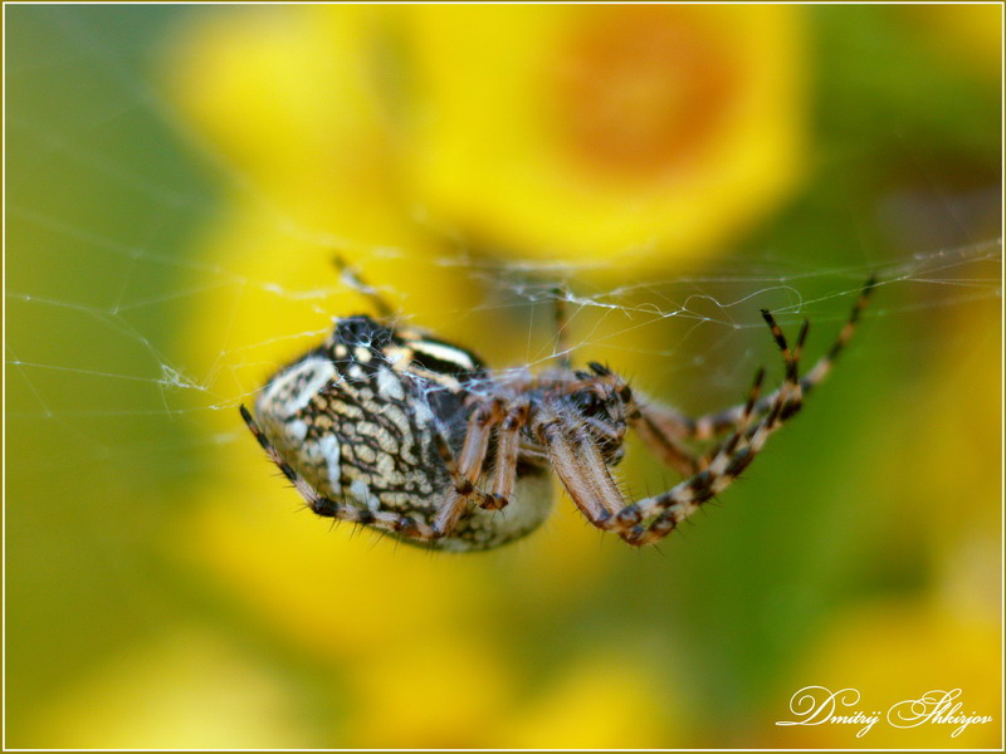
How wide does the spider measure, in cm? Answer: 0.7 cm
